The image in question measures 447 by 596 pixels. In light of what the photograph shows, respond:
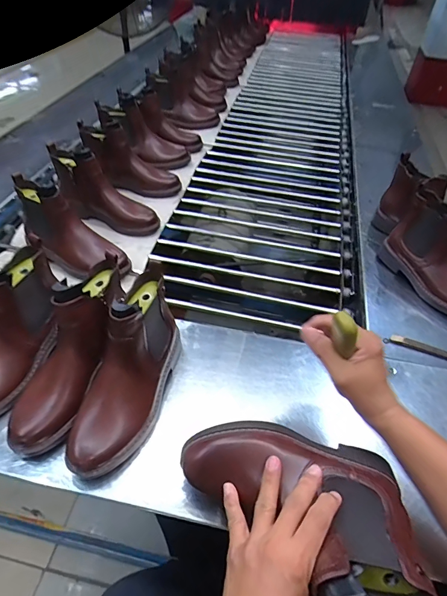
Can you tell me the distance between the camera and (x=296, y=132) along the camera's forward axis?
4.442 ft

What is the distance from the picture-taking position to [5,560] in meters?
1.001

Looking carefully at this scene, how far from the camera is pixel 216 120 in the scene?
50.73 inches

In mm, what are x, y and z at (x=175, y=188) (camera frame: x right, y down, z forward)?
(-126, -287, 963)

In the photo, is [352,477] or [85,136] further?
[85,136]

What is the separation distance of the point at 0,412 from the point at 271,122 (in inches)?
52.23

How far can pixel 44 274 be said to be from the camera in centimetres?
55.8

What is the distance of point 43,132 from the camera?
1118 millimetres

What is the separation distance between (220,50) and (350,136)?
85.3cm

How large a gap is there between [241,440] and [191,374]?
18.1cm

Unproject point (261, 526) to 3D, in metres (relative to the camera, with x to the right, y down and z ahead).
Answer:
(0.037, 0.223, 0.357)

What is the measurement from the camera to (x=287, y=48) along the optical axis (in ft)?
6.824

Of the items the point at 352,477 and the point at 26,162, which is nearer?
the point at 352,477

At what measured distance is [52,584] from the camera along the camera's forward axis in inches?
38.11

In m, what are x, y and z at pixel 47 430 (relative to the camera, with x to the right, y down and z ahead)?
(-0.231, 0.174, 0.481)

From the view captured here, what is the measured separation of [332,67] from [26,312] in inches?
79.20

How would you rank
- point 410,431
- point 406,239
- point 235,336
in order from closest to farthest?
1. point 410,431
2. point 235,336
3. point 406,239

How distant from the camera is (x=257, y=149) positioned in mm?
1261

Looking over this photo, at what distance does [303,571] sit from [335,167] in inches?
42.71

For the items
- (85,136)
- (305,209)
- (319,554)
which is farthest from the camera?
(305,209)

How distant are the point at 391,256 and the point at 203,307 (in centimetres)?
40.2

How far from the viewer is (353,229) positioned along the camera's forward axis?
0.903 m

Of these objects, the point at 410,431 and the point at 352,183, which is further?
the point at 352,183
